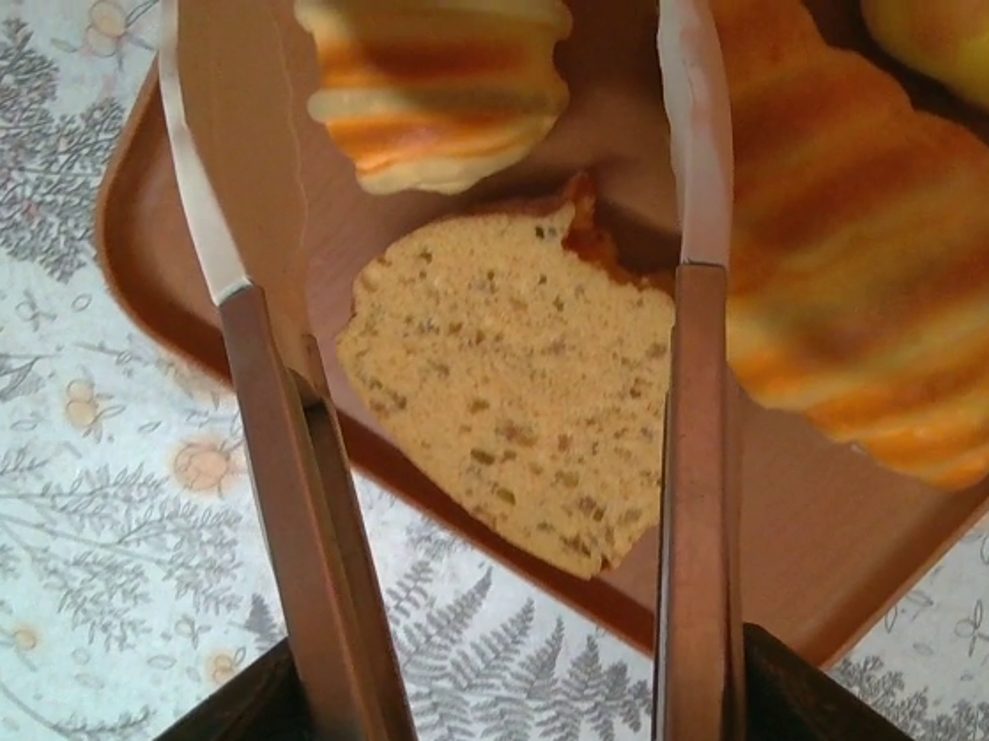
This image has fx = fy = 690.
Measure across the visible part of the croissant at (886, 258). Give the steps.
Actual span ≈ 10.3 cm
Endpoints: (879, 71), (896, 471)
Span in pixels = √((896 − 879)² + (471 − 71)²) = 400 px
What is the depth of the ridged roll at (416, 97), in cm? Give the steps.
Actual span ≈ 6.4 cm
Endpoints: (312, 97), (568, 97)
Span in pixels = 568 − 312 = 256 px
Distance = focal length × actual span / span in pixels = 690 × 6.4 / 256 = 17.2 cm
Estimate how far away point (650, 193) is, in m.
0.194
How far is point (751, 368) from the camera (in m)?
0.178
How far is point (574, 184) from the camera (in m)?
0.185
